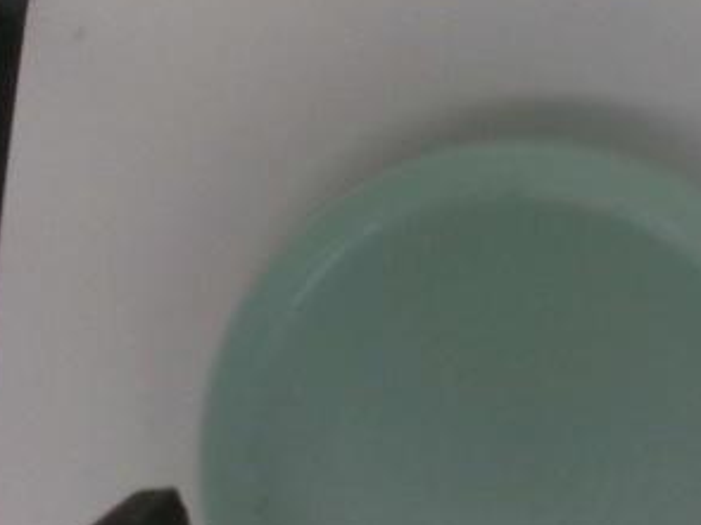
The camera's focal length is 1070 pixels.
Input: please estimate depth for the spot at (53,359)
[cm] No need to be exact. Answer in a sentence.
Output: The spot at (53,359) is at a depth of 34 centimetres.
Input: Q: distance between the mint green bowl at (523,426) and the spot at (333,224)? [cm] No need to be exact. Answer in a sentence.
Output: The direct distance between the mint green bowl at (523,426) and the spot at (333,224) works out to 8 centimetres.
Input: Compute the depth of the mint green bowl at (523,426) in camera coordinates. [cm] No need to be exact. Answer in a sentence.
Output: From where the picture was taken, the mint green bowl at (523,426) is about 31 centimetres away.
